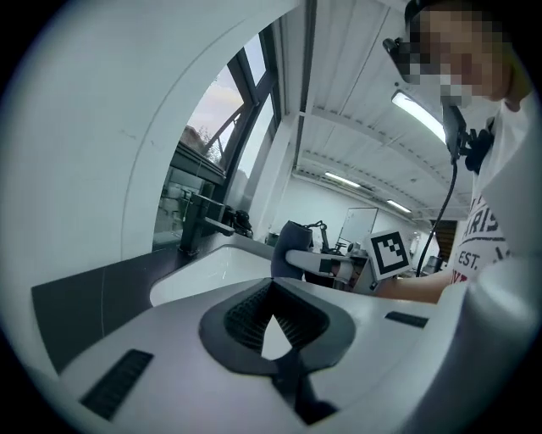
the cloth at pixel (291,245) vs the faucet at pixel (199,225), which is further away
faucet

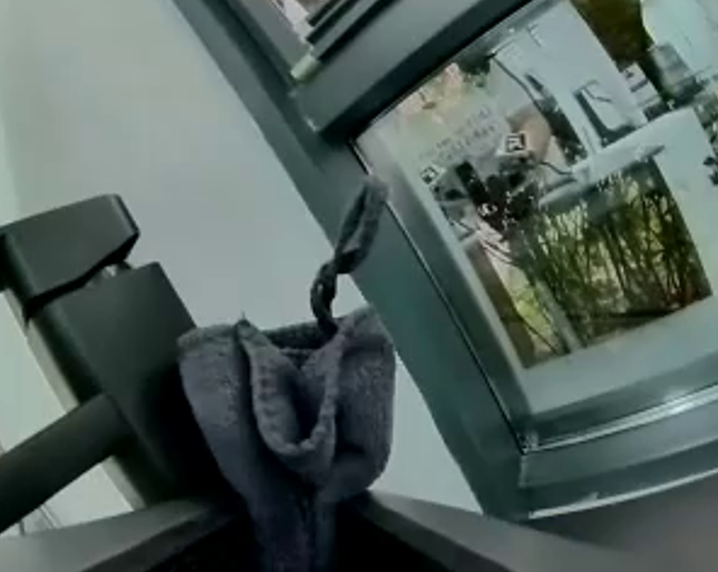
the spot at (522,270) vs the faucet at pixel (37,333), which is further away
spot at (522,270)

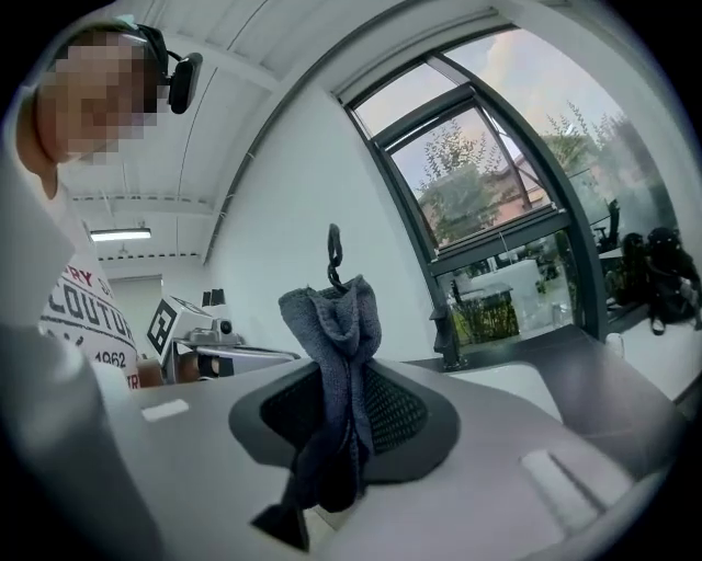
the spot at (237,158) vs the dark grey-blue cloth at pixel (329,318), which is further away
spot at (237,158)

